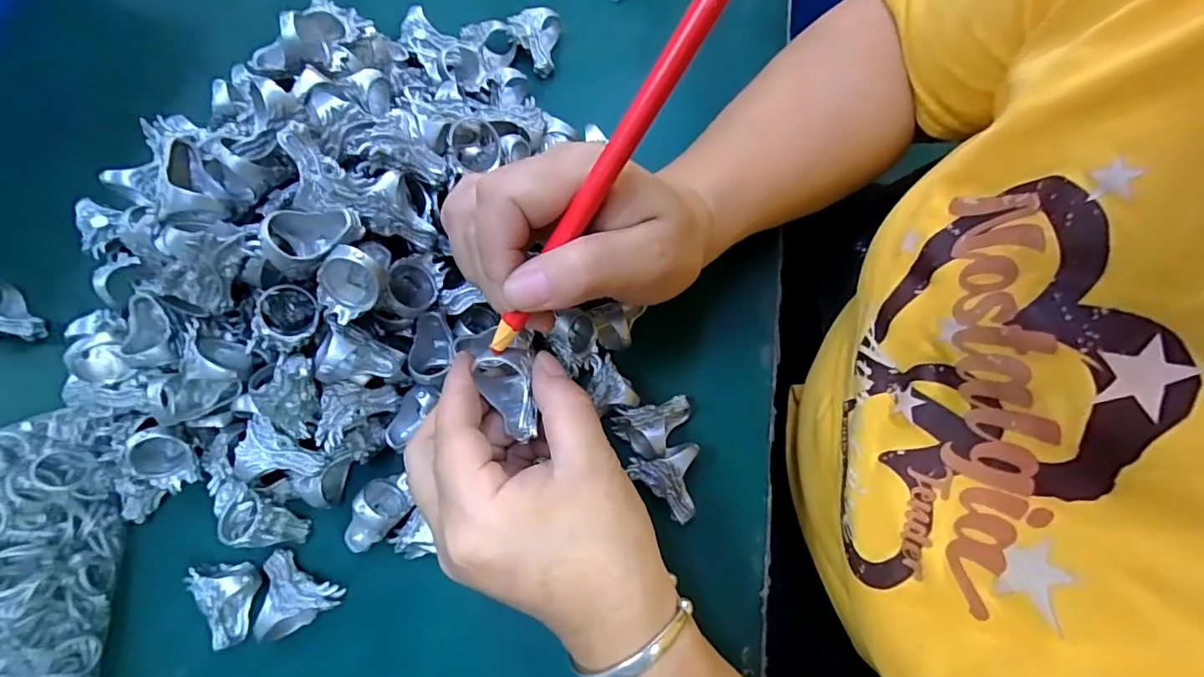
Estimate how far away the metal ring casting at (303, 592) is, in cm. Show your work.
Endpoints: (254, 636), (345, 588)
True span ≈ 4.8 cm
Span in the image = sqrt((345 - 254)^2 + (636 - 588)^2) = 103 px
Focal length ≈ 530 px
Distance = focal length * true span / span in the image = 530 * 4.8 / 103 = 24.7 cm
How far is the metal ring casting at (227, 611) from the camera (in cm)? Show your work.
Endpoints: (222, 563), (222, 650)
True span ≈ 4.1 cm
Span in the image = 650 - 563 = 87 px
Distance = focal length * true span / span in the image = 530 * 4.1 / 87 = 25.0 cm
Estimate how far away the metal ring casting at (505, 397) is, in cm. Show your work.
Endpoints: (510, 348), (523, 442)
True span ≈ 3.9 cm
Span in the image = sqrt((523 - 510)^2 + (442 - 348)^2) = 95 px
Distance = focal length * true span / span in the image = 530 * 3.9 / 95 = 21.8 cm
